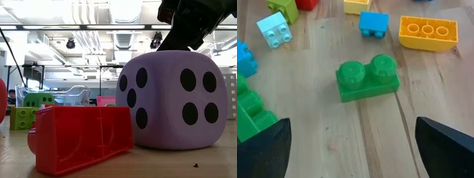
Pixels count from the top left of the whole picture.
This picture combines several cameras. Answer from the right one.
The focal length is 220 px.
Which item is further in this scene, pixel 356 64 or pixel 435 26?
pixel 435 26

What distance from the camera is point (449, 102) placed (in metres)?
0.242

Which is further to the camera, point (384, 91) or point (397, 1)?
point (397, 1)

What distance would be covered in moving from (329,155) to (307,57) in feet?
0.403

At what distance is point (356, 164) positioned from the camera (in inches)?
8.34

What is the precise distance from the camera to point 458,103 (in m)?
0.241

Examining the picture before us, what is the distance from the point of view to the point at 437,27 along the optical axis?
264mm

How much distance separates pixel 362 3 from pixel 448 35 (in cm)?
11.0

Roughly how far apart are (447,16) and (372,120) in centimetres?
17.7

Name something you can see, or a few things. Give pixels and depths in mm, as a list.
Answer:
- green two-stud brick [366, 79]: 228 mm

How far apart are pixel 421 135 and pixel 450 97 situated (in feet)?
0.521

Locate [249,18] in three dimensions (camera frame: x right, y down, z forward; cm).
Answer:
(-15.3, -10.1, 30.8)

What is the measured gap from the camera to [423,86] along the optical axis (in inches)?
9.90

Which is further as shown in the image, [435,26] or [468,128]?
[435,26]

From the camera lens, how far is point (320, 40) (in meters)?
0.285

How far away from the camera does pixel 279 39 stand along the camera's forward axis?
10.78 inches

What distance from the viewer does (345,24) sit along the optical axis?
0.297 metres

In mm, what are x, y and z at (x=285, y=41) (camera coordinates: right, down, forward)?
(-89, -61, 279)
